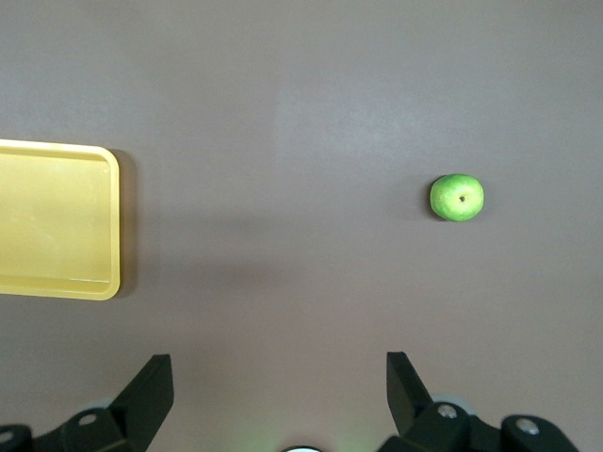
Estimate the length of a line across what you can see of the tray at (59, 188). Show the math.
True span: about 26.1 cm
Edges: (59, 144), (59, 297)
Span in pixels = 297 - 144 = 153 px
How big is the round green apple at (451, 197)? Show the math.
True span: about 7.9 cm
Edges: (430, 197), (483, 197)
Span in pixels = 483 - 430 = 53 px
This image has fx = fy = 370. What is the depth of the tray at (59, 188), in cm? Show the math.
Distance = focal length * true span / span in pixels = 370 * 26.1 / 153 = 63.1 cm
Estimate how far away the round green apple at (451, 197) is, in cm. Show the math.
Distance = focal length * true span / span in pixels = 370 * 7.9 / 53 = 55.2 cm
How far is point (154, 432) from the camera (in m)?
0.13
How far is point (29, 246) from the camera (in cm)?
64.3
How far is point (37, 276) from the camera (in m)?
0.65
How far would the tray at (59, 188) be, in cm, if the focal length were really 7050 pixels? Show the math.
Distance = focal length * true span / span in pixels = 7050 * 26.1 / 153 = 1202.6 cm
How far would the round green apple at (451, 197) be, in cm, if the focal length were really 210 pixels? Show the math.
Distance = focal length * true span / span in pixels = 210 * 7.9 / 53 = 31.3 cm
